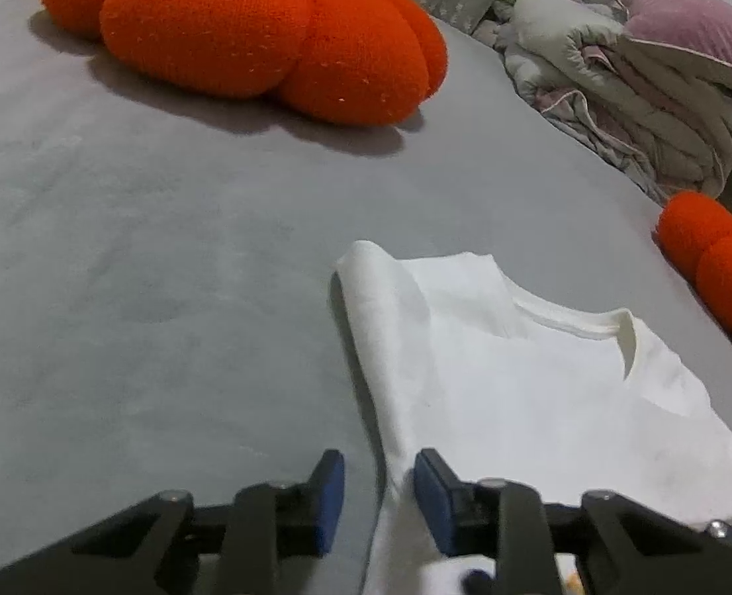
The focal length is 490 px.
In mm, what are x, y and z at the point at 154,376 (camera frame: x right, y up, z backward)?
(-74, -26, -160)

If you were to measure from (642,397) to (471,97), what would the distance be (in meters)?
0.50

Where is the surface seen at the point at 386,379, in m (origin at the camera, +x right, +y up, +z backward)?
(0.008, -0.033, -0.196)

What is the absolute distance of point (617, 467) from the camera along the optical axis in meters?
0.24

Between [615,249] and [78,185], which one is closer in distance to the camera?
[78,185]

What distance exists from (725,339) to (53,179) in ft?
2.39

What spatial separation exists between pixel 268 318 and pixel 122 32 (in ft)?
0.70

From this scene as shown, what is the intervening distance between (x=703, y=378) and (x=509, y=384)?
320mm

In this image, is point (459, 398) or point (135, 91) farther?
point (135, 91)

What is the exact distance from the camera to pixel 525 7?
109.9 cm

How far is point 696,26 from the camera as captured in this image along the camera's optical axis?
65.6 centimetres

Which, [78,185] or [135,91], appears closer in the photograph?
[78,185]

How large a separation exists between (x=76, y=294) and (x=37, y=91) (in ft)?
0.55

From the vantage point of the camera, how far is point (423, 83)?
0.36 m

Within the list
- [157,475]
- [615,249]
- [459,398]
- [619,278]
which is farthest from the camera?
[615,249]

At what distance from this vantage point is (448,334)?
24.3 cm

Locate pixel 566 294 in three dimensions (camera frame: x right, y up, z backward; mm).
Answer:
(157, 4, -365)

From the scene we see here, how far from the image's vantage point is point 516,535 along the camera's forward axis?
0.07m

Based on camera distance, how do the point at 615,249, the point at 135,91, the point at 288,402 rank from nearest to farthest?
the point at 288,402, the point at 135,91, the point at 615,249

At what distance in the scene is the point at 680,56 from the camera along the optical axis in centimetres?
70.2

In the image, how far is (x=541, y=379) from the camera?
0.849 ft

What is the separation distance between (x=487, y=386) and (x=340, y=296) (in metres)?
0.08

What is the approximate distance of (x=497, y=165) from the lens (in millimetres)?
492
